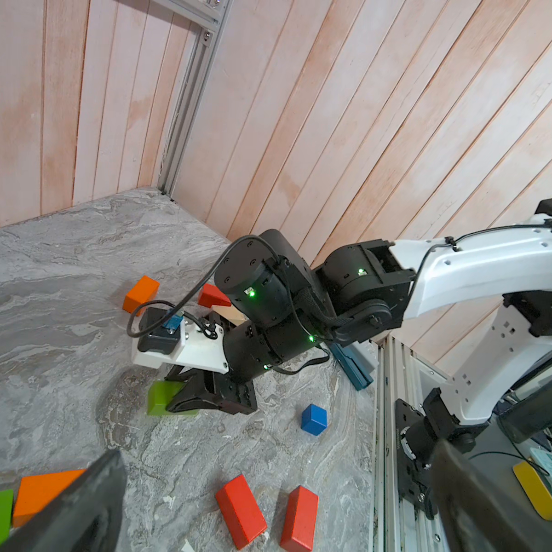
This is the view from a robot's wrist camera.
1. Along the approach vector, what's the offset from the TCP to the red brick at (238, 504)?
14.2 cm
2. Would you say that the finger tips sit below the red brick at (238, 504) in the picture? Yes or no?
no
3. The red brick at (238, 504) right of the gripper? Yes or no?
no
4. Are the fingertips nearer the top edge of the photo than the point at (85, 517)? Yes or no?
yes
